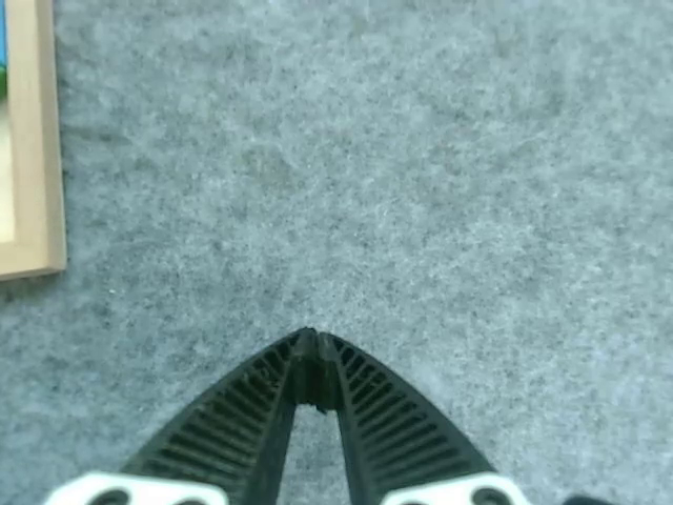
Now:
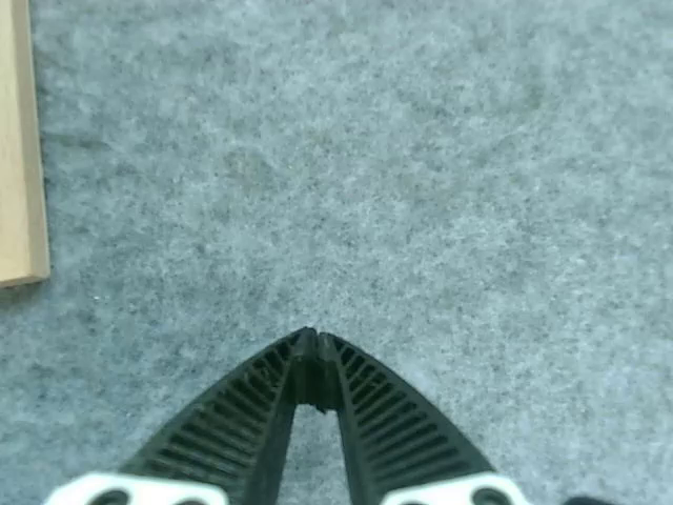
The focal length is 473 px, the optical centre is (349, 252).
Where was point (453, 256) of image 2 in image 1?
[469, 260]
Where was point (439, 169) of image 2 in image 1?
[457, 173]
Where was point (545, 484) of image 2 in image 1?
[555, 491]
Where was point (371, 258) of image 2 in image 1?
[387, 260]
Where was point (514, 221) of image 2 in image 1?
[531, 227]
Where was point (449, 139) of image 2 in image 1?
[468, 143]
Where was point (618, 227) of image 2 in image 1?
[636, 236]
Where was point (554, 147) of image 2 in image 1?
[573, 154]
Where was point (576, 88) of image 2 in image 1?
[597, 96]
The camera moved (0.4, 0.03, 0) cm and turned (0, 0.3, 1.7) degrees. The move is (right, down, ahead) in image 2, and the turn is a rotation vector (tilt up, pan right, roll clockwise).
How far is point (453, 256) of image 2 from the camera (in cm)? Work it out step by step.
In image 1: (469, 260)
Lens distortion: small
With the camera's turn undone = (469, 260) rotated by (0, -0.3, -1.7) degrees = (467, 256)
Shift in x = 467 - 453 = 14 px
Pixels from centre = 467 - 349 = 118 px
Depth = (focal length * move right - pixels from centre * move ahead) / shift = (473 * 0.4 - 118 * 0) / 14 = (189.2 - 0) / 14 = 189.2 / 14 = 13.5 cm
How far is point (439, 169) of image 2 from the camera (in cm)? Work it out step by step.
In image 1: (457, 173)
Lens distortion: small
With the camera's turn undone = (457, 173) rotated by (0, -0.3, -1.7) degrees = (452, 170)
Shift in x = 452 - 439 = 13 px
Pixels from centre = 452 - 349 = 103 px
Depth = (focal length * move right - pixels from centre * move ahead) / shift = (473 * 0.4 - 103 * 0) / 13 = (189.2 - 0) / 13 = 189.2 / 13 = 14.6 cm
